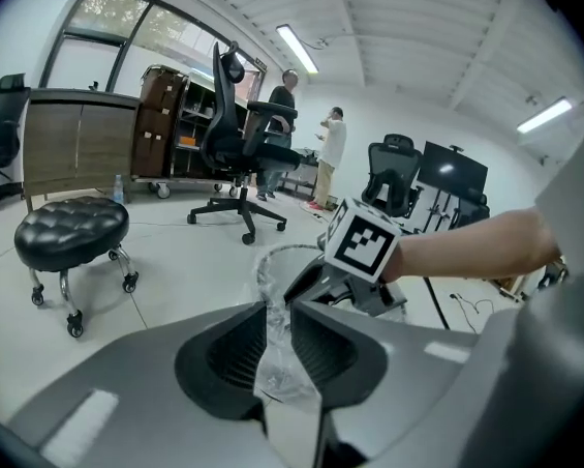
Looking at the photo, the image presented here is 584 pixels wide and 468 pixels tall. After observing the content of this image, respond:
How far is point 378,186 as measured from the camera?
55.12 inches

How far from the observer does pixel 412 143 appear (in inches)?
43.11

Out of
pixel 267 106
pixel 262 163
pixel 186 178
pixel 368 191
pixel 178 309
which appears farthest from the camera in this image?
pixel 368 191

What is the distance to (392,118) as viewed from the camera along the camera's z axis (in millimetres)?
2289

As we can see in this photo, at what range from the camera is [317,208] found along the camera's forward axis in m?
2.58

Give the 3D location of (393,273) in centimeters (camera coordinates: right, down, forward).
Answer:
(12.9, 5.1, 18.0)

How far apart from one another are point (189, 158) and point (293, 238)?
58.56 inches

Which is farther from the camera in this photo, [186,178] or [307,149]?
[307,149]

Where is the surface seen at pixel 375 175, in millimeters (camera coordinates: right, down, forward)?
(864, -592, 1452)

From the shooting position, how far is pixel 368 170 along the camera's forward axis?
2.67 m

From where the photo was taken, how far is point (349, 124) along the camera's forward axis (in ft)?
8.66

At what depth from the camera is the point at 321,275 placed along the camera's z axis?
0.22 m

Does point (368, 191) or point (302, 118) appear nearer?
point (368, 191)

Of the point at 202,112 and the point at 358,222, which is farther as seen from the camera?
the point at 202,112

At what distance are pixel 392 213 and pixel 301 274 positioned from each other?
1515 millimetres

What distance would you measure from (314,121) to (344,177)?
140.6 centimetres

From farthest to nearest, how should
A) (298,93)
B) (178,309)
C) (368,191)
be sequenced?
(298,93) → (368,191) → (178,309)

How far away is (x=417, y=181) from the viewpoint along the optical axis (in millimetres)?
2202

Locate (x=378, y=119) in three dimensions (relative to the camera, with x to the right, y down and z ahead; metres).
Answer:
(1.701, -2.169, 2.397)

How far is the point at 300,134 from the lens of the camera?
3.08 metres

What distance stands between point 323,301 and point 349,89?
4.05 metres

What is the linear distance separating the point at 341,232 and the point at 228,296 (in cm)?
44.2

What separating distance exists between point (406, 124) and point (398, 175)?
2061 mm
